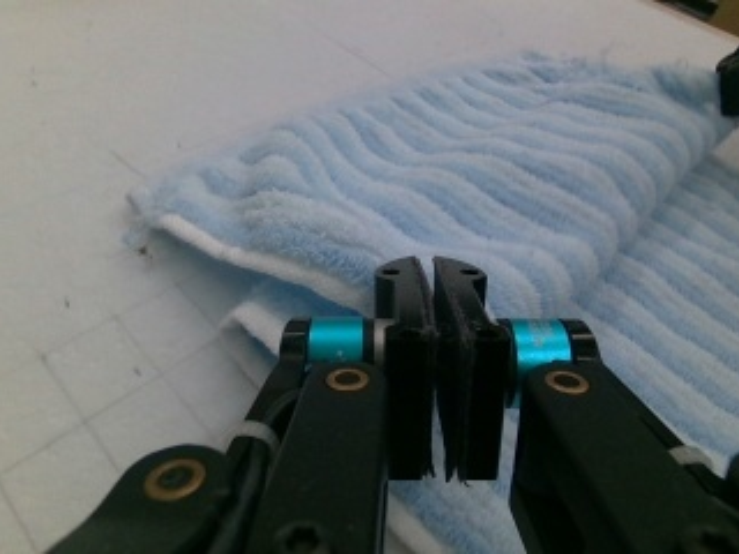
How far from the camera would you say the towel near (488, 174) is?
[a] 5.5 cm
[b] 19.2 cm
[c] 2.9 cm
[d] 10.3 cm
b
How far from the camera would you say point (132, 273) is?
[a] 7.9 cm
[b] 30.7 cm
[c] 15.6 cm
c
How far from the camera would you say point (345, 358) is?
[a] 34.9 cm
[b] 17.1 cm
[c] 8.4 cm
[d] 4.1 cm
c
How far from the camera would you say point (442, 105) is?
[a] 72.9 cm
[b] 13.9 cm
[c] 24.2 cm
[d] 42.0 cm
c
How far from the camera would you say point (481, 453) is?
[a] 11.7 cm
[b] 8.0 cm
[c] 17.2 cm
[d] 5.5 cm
b
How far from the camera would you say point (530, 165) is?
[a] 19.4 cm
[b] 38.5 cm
a
